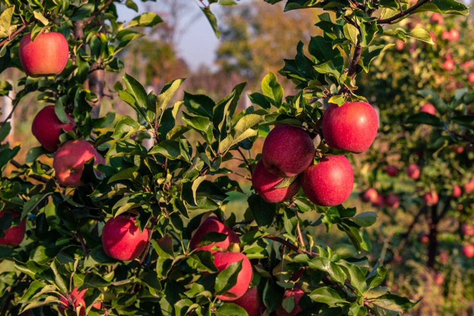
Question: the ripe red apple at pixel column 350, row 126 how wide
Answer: 7.4 cm

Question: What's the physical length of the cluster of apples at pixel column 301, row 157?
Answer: 19.4 cm

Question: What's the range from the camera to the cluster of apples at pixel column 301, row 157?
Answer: 111.7 cm

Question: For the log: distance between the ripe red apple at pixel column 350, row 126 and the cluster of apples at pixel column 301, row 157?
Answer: 8.1 cm

